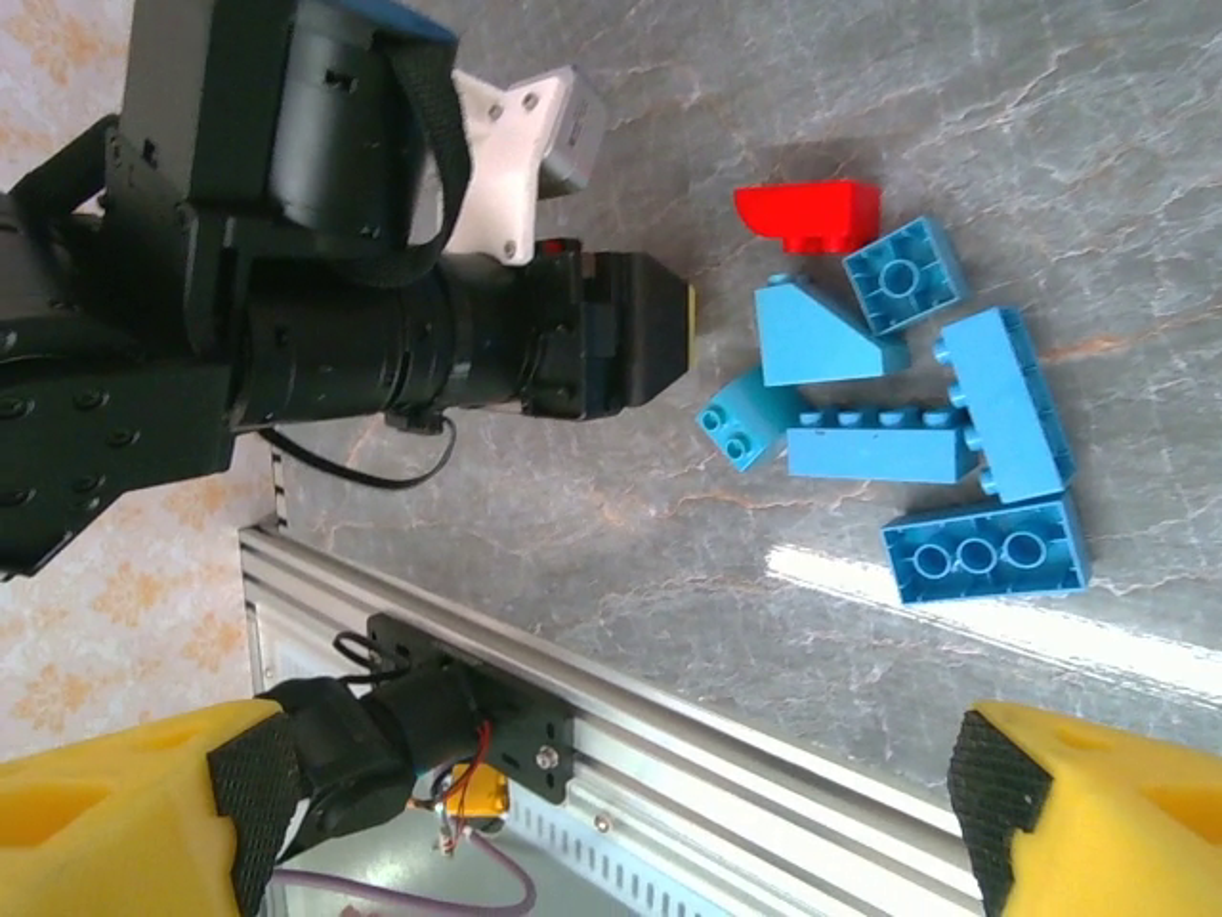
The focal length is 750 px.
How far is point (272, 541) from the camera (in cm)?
66.1
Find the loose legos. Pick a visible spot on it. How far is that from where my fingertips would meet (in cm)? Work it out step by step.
Where the fingertips would meet: pixel (621, 733), depth ≈ 9.3 cm
Loose legos: pixel (993, 392), depth ≈ 24.5 cm
Ahead = object depth − fingertip depth = 24.5 − 9.3 = 15.2 cm
Right of the fingertips ≈ 12.4 cm
Down from the fingertips ≈ -5.5 cm
Distance = √(ahead² + right² + down²) = √(15.2² + 12.4² + (-5.5)²) = 20.4 cm
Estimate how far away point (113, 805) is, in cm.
6.5
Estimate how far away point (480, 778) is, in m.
0.499
